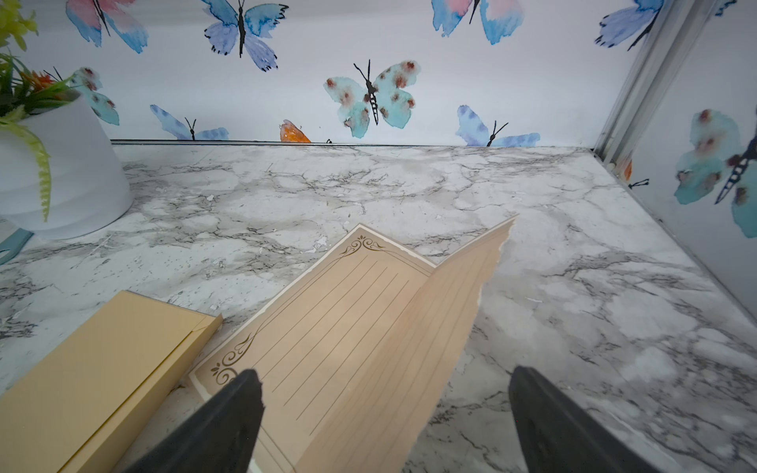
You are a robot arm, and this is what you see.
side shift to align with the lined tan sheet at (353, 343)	left: 2.1 cm
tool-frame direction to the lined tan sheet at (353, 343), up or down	down
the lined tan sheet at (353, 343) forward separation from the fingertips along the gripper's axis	7.8 cm
